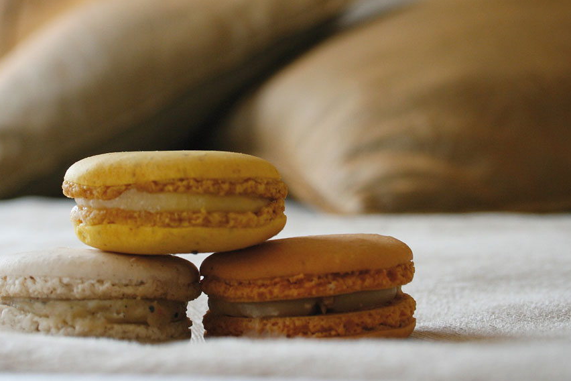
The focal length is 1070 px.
sensor-to-macaron filling located at (x=305, y=305) distance ... 0.22m
the orange macaron located at (x=311, y=288) overall length ... 0.04m
the macaron shell located at (x=308, y=256) major axis length ... 0.04m
3D distance between the stack of macarons located at (x=198, y=222) and the macaron filling located at (x=305, y=305) ... 0.03m
approx. length of the macaron filling located at (x=305, y=305) ... 0.04m
